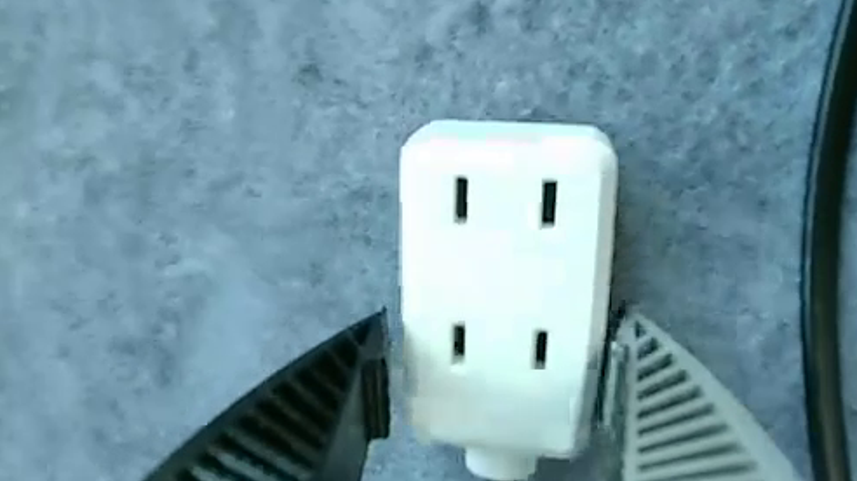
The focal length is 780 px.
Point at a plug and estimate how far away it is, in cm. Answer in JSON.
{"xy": [506, 203], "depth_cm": 10.9}
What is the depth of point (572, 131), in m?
0.111
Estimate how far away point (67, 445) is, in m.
0.163
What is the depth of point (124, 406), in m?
0.157
